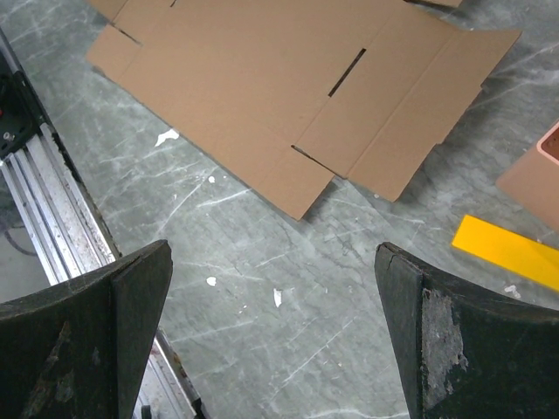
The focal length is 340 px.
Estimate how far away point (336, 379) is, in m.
0.294
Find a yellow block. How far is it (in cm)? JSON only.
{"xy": [513, 252], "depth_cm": 26.3}
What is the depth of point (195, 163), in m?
0.378
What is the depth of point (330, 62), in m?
0.353
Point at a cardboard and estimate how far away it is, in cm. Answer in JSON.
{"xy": [298, 92], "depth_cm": 35.5}
